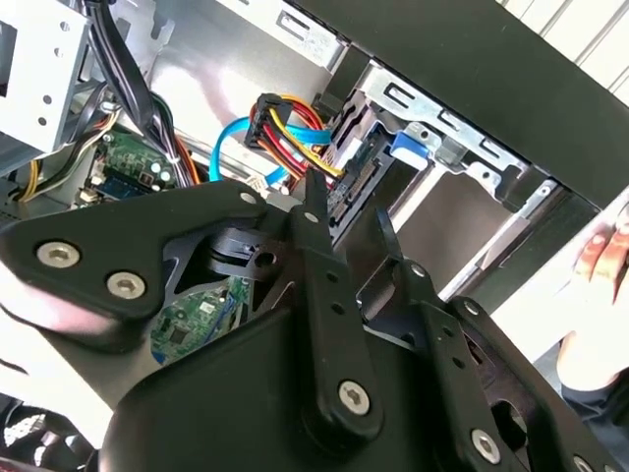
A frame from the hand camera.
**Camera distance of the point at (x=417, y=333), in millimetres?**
96 mm

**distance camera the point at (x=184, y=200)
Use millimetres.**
96 mm

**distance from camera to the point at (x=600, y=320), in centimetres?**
38.7 cm

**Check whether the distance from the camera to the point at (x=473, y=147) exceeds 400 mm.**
No

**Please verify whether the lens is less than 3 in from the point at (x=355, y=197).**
No

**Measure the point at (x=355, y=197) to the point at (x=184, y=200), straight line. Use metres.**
0.107 m

